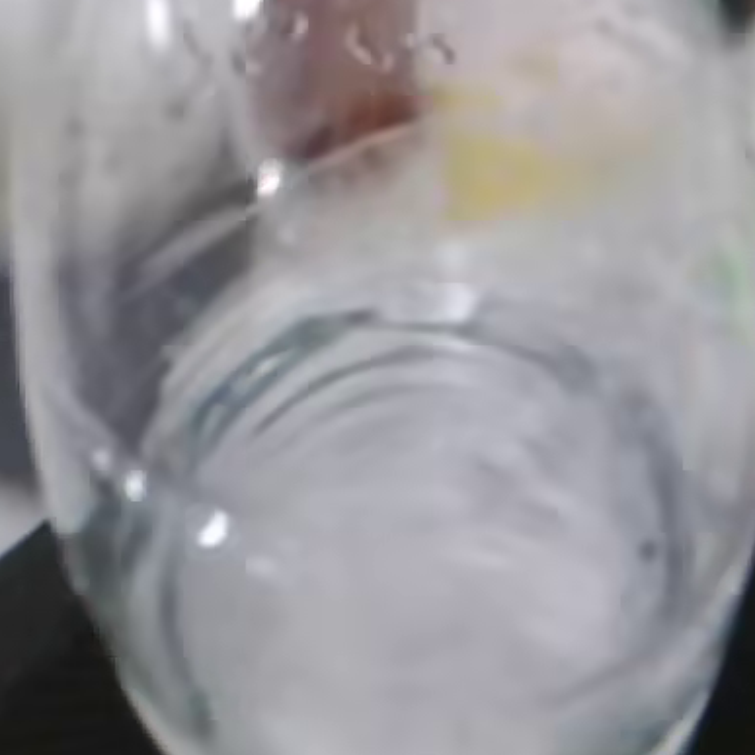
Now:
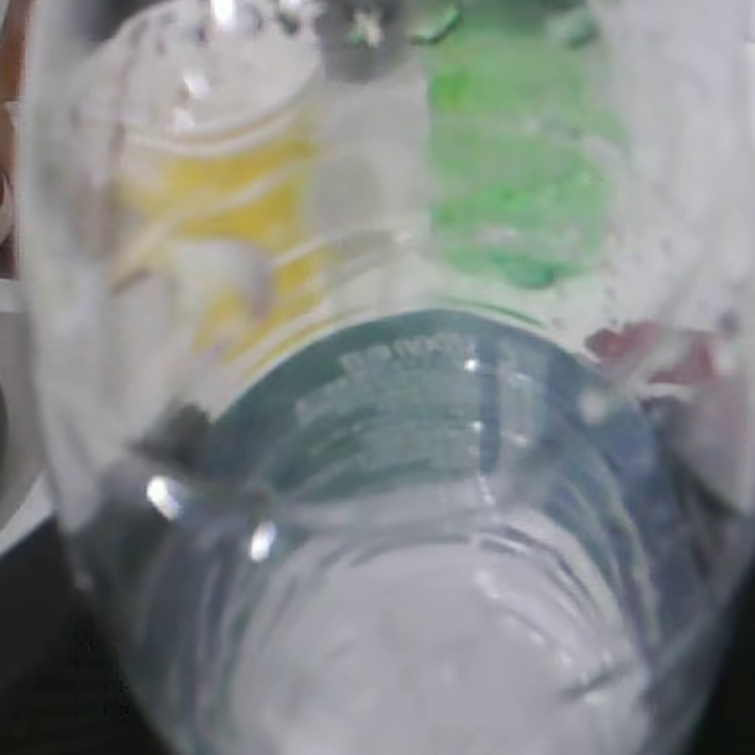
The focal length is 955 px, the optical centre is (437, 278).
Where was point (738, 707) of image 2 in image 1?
on the gripper
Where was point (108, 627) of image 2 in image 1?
on the gripper
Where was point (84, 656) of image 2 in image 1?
on the gripper
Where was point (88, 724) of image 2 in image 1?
on the gripper
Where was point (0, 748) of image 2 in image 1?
on the gripper
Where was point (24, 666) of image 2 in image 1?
on the gripper
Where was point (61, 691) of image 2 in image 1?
on the gripper
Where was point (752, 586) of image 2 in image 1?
on the gripper
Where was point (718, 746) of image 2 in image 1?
on the gripper
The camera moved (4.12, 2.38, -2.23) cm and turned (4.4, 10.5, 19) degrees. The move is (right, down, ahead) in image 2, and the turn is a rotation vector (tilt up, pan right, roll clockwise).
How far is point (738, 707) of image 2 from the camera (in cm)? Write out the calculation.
In image 1: it moves with the camera, so can't triangulate
Depth by eye ~ 9.0 cm
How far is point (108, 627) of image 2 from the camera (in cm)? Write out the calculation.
In image 1: it moves with the camera, so can't triangulate
Depth by eye ~ 8.4 cm
